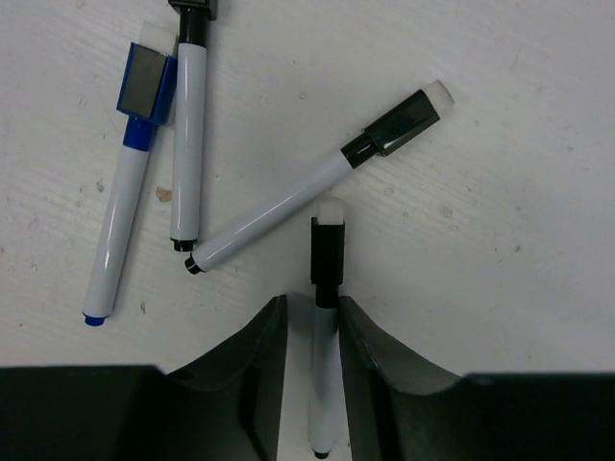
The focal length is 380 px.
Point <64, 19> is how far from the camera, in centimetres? about 12.6 centimetres
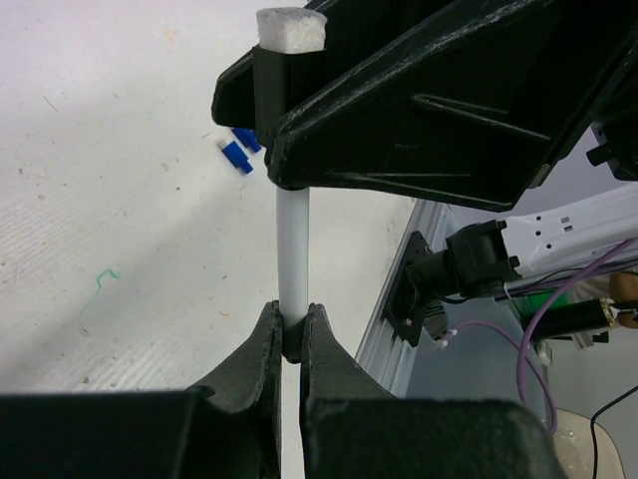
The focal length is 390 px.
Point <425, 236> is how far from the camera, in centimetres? about 66.8 centimetres
